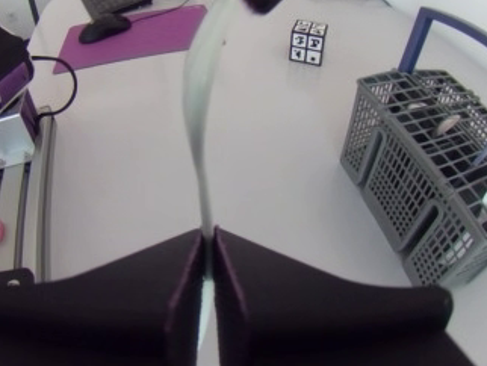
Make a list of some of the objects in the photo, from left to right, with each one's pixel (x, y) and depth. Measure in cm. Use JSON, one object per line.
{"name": "black computer mouse", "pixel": [102, 27], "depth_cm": 70.0}
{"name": "purple desk mat", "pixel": [176, 31], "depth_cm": 71.3}
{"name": "black and white cube", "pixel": [307, 38], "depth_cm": 56.6}

